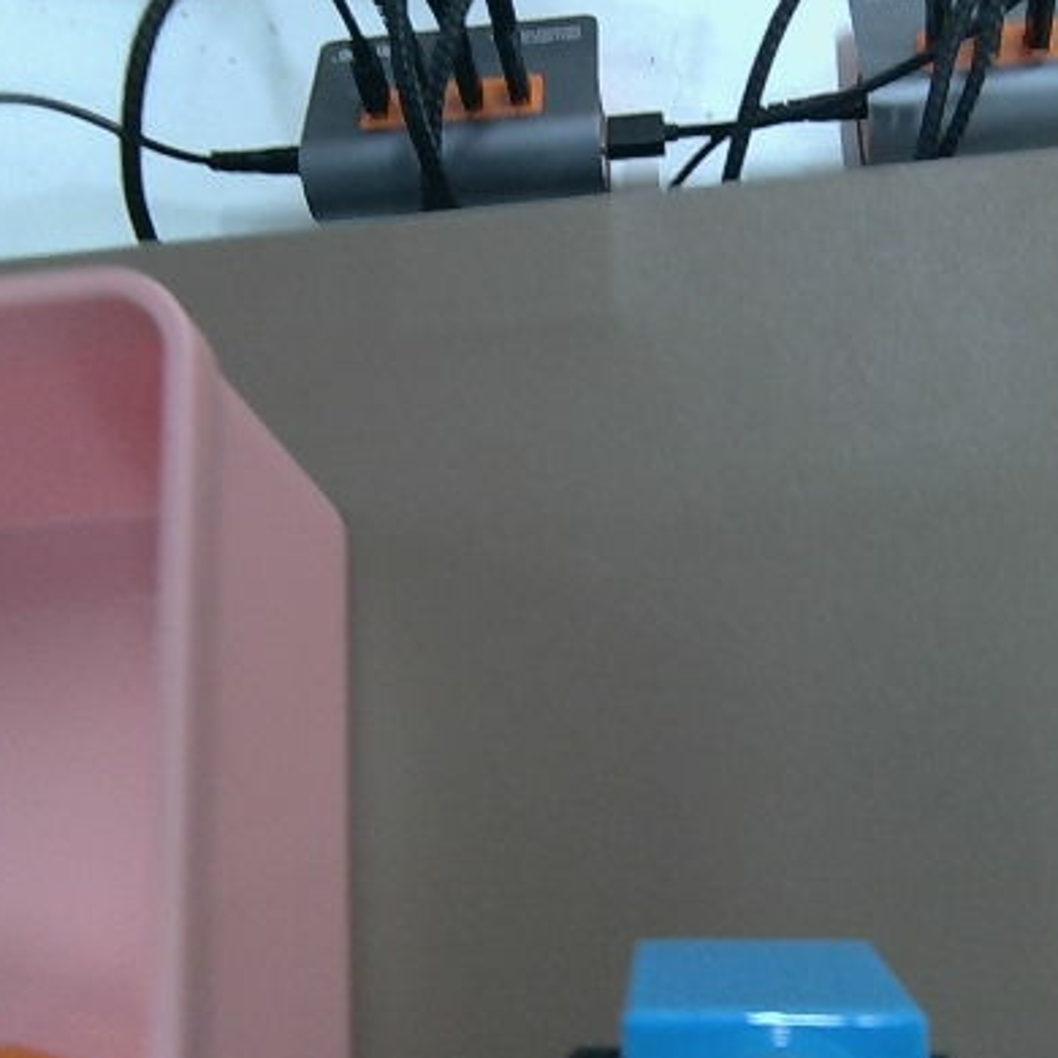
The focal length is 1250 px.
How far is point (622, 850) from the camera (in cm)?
25.5
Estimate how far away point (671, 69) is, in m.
0.43
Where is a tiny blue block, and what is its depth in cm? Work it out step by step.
Position in the image: (774, 1024)
Opposite edges: (622, 1018), (926, 1018)
Span in the image = 926 − 622 = 304 px
Physical span ≈ 3.3 cm
Depth = focal length × physical span ÷ span in the image = 1250 × 3.3 ÷ 304 = 13.6 cm
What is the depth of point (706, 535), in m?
0.27
